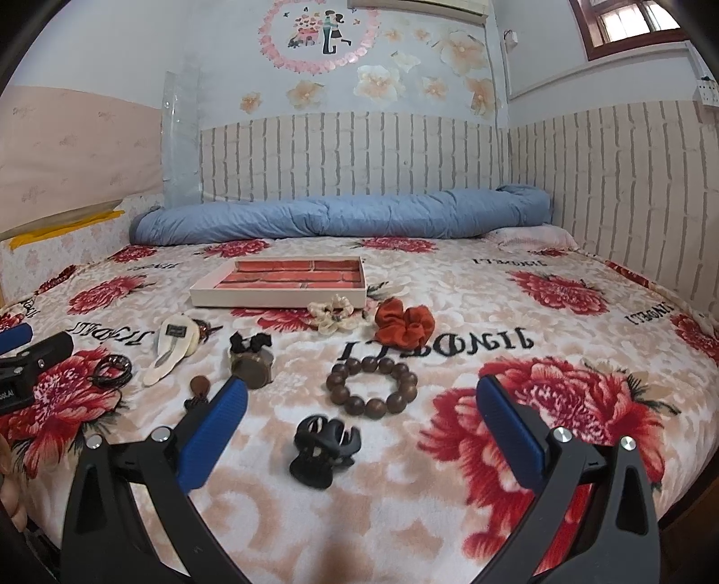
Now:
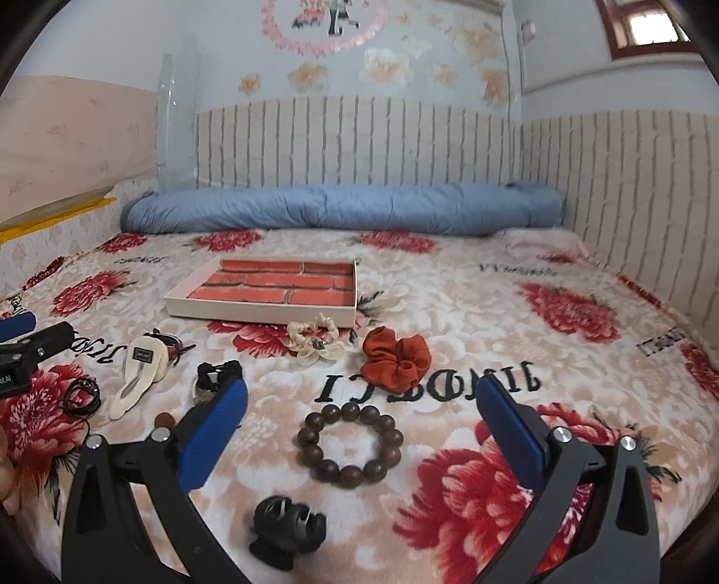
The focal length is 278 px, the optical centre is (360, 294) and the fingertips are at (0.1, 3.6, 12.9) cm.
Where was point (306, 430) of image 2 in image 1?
[333, 375]
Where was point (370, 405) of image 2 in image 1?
[386, 358]
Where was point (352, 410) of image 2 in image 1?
[371, 362]
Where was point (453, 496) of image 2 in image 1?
[466, 418]
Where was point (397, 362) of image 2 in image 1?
[405, 326]
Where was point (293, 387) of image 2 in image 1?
[317, 351]
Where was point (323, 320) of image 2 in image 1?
[338, 300]
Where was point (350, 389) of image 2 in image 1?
[367, 350]
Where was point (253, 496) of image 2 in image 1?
[291, 428]
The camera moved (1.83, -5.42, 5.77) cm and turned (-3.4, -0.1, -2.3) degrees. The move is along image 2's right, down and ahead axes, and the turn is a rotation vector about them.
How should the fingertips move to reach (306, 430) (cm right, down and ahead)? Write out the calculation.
Same point in image 1: (333, 375)
Lens distortion: too large to triangulate
Depth by eye ≈ 22.0 cm
Right of the camera ≈ -4.8 cm
Down from the camera ≈ 11.9 cm
From the fingertips = (right, down, depth) - fingertips = (-4.8, 11.9, 22.0) - (0.1, 3.6, 12.9) = (-4.9, 8.3, 9.1) cm
Between the fingers? no
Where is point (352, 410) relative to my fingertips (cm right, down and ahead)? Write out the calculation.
Same point in image 1: (371, 362)
Lens distortion: too large to triangulate
Depth by eye ≈ 25.2 cm
Right of the camera ≈ -0.8 cm
Down from the camera ≈ 11.2 cm
From the fingertips = (right, down, depth) - fingertips = (-0.8, 11.2, 25.2) - (0.1, 3.6, 12.9) = (-0.9, 7.6, 12.3) cm
Between the fingers? no
